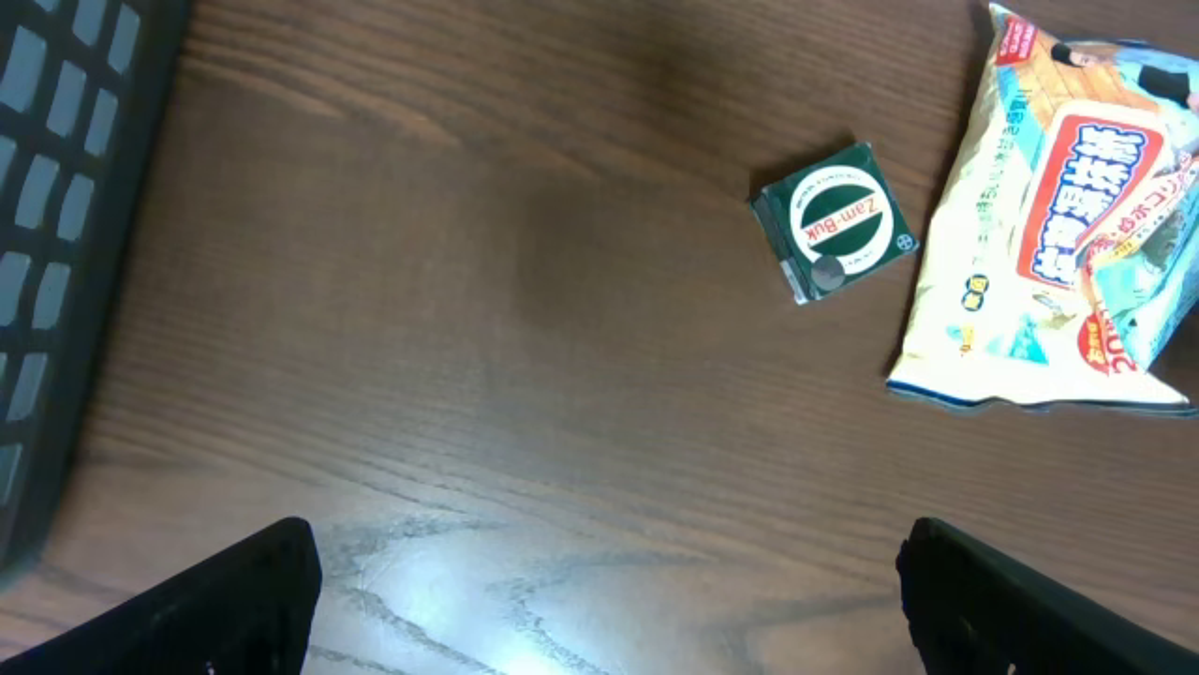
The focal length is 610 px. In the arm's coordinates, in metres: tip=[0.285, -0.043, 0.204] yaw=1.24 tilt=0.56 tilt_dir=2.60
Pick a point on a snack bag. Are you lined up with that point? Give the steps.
Snack bag: pixel (1059, 278)
Going straight down, the gripper lands at: (545, 445)
Offset right in the image ~ 0.248 m
Offset up in the image ~ 0.085 m
Image right, in the arm's axes = (cos(yaw), sin(yaw)) = (cos(1.24), sin(1.24)) = (0.325, 0.946)
Image up, in the arm's axes = (-sin(yaw), cos(yaw)) = (-0.946, 0.325)
Move = offset right * image right + offset up * image up = 0.248 * (0.325, 0.946) + 0.085 * (-0.946, 0.325) = (0.000, 0.262) m
New position = tip + move = (0.285, -0.043) + (0.000, 0.262) = (0.285, 0.219) m
Distance to move = sqrt(0.000**2 + 0.262**2) = 0.262 m
Lined up (within 0.02 m)? 0.262 >= 0.02, so no
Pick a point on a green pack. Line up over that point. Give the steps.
Green pack: pixel (827, 212)
Going straight down, the gripper lands at: (545, 445)
Offset right in the image ~ 0.137 m
Offset up in the image ~ 0.118 m
Image right, in the arm's axes = (cos(yaw), sin(yaw)) = (cos(1.24), sin(1.24)) = (0.325, 0.946)
Image up, in the arm's axes = (-sin(yaw), cos(yaw)) = (-0.946, 0.325)
Move = offset right * image right + offset up * image up = 0.137 * (0.325, 0.946) + 0.118 * (-0.946, 0.325) = (-0.067, 0.168) m
New position = tip + move = (0.285, -0.043) + (-0.067, 0.168) = (0.218, 0.125) m
Distance to move = sqrt((-0.067)**2 + 0.168**2) = 0.181 m
Lined up to begin with (within 0.02 m)? 0.181 >= 0.02, so no
